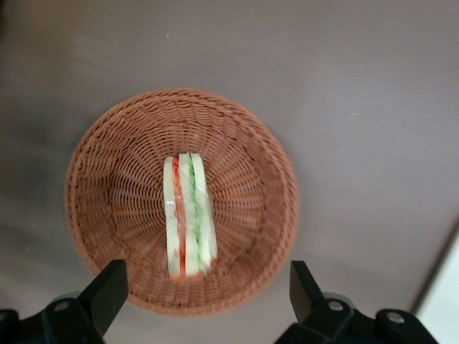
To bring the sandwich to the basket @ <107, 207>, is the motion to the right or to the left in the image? Left
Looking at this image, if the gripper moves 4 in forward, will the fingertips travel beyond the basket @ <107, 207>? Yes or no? No
